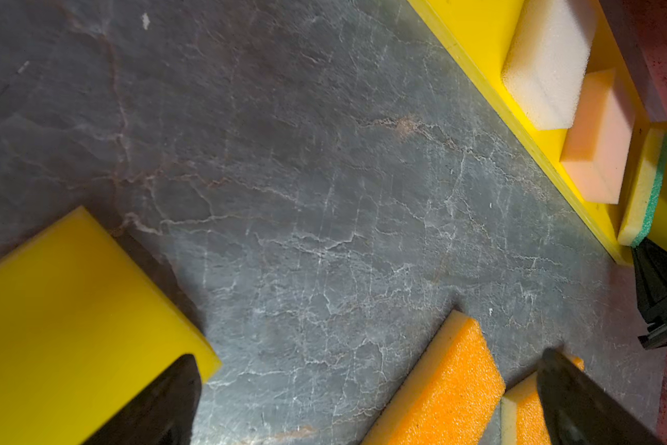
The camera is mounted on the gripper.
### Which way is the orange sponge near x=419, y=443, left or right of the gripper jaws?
Right, judging by the image.

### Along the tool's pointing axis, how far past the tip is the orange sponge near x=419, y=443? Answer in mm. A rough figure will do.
Still 54 millimetres.

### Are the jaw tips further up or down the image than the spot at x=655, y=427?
The jaw tips are further up in the image.

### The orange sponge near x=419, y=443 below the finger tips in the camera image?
Yes.

